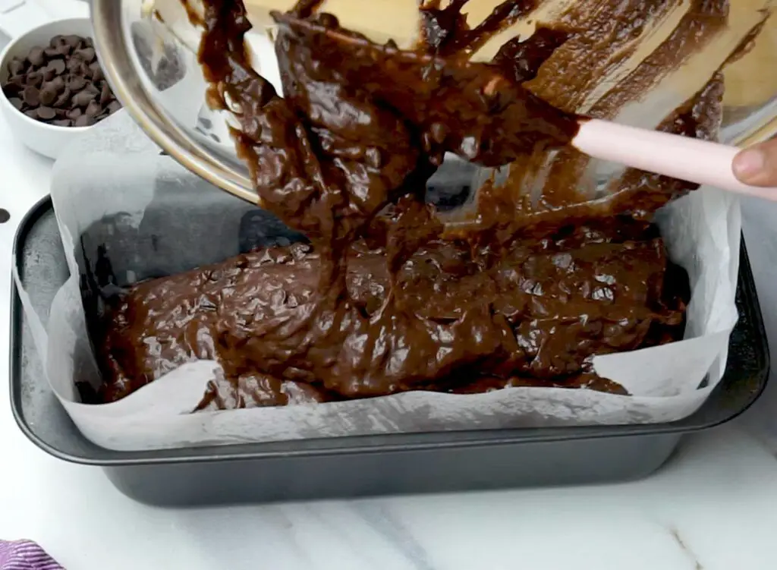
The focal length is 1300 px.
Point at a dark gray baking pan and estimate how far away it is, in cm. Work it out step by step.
Pixel: (359, 455)
Opposite edges: (17, 411), (740, 411)
Apparent size = 740 - 17 = 723 px
True size ~ 25.5 cm
Distance from the camera = focal length * true size / apparent size = 1300 * 25.5 / 723 = 45.9 cm
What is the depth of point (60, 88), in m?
0.561
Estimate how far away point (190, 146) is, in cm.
45.3
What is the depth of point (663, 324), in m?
0.491
